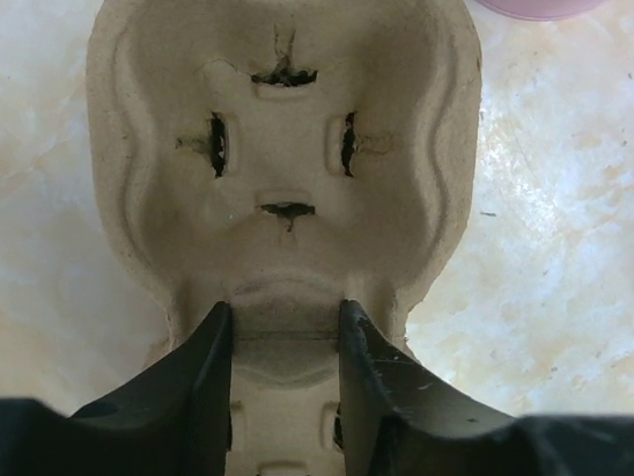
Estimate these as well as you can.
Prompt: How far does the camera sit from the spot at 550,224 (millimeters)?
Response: About 235 millimeters from the camera.

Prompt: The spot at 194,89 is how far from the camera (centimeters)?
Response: 15.9 centimeters, roughly.

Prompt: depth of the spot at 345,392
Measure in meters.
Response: Approximately 0.122 meters.

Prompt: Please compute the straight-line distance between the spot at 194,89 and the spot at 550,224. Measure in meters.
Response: About 0.170 meters apart.

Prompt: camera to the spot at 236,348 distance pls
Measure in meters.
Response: I'd estimate 0.143 meters.

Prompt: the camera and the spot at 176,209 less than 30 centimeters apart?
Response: Yes

